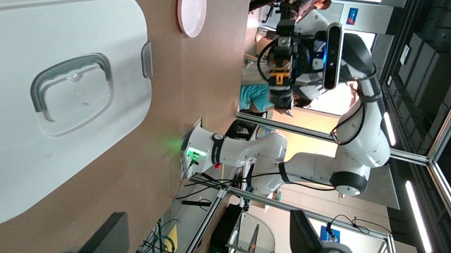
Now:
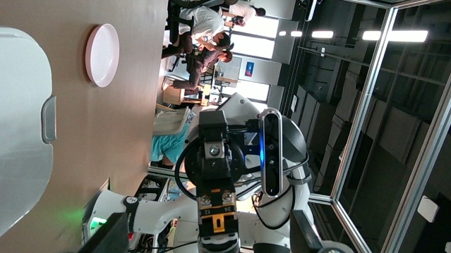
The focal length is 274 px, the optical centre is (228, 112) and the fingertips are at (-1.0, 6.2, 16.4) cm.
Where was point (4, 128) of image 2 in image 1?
[116, 64]
